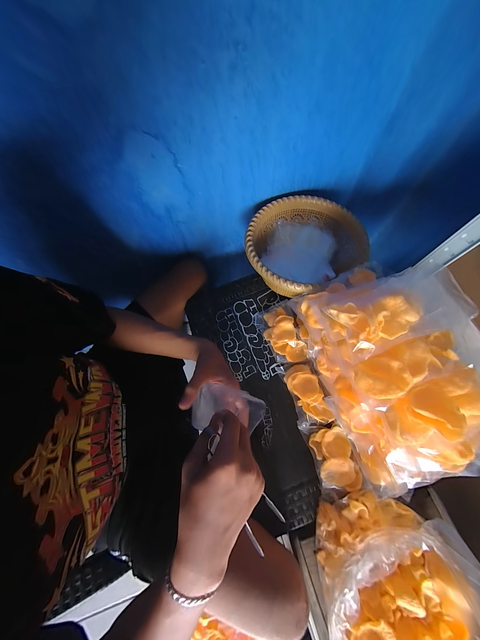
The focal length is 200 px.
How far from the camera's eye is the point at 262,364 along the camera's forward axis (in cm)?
48.4

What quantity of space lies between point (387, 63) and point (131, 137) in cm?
45.6

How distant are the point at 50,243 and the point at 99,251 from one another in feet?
0.276

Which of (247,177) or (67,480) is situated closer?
(67,480)

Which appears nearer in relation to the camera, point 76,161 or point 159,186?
point 76,161

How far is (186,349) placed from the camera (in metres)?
0.379

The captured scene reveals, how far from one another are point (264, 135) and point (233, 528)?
22.76 inches

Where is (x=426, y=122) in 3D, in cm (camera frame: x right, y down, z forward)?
(41.6, -44.0, 45.6)

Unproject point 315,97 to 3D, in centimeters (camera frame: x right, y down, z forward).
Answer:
(12.8, -38.0, 34.9)

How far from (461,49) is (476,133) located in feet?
0.787

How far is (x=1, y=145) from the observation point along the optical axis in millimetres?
285

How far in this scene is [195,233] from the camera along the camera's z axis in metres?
0.539

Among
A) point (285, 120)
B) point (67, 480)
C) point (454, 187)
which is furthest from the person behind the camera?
point (454, 187)

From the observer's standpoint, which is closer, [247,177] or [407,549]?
[407,549]

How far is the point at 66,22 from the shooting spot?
0.705 ft

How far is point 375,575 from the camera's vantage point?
263 mm

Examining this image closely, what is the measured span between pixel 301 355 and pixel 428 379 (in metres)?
0.223

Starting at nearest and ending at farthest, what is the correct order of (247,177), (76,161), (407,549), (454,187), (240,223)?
(407,549), (76,161), (247,177), (240,223), (454,187)

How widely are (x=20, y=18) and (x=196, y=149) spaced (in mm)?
217

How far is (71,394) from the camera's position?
26.9cm

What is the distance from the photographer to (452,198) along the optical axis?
64.5 cm

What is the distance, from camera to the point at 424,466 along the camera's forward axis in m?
0.268

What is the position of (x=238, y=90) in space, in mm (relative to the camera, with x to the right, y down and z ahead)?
(-2, -350, 312)
